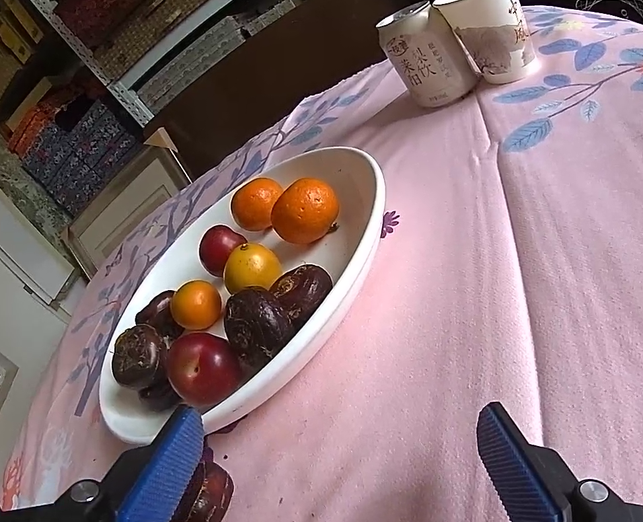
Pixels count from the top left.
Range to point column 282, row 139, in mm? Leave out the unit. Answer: 512
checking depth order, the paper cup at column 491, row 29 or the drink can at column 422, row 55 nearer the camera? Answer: paper cup
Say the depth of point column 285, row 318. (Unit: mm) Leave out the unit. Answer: 190
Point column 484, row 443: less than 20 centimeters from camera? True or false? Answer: True
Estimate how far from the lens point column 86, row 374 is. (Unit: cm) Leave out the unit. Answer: 40.5
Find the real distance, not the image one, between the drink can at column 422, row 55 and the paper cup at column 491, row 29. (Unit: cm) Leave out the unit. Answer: 6.5
